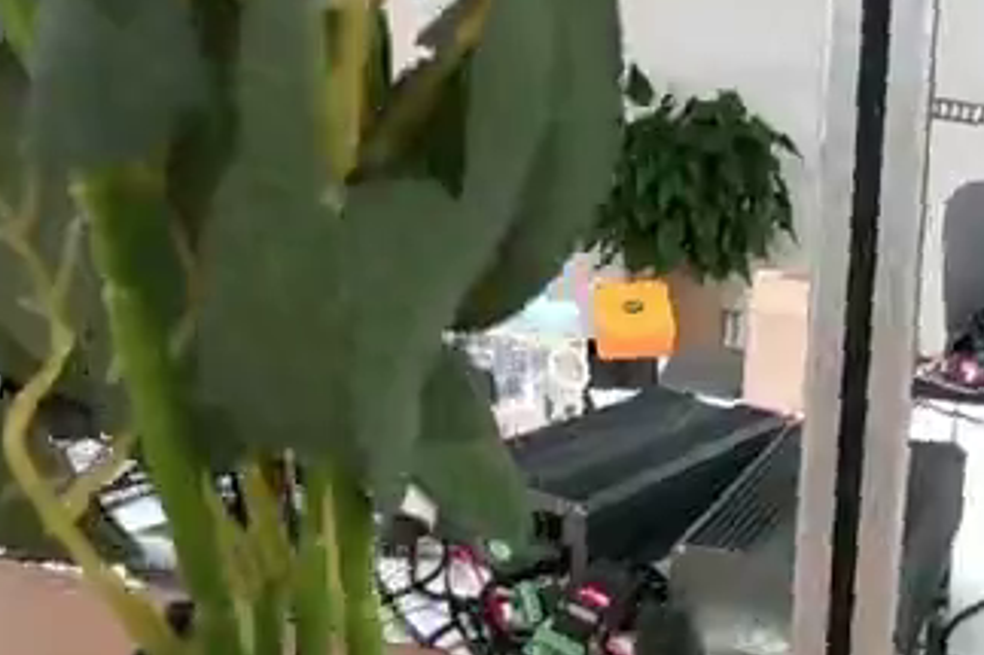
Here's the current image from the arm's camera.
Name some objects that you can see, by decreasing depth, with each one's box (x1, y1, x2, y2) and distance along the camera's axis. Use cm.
- orange box: [594, 280, 676, 359]; 113.5 cm
- black electronic device: [512, 387, 786, 576]; 71.1 cm

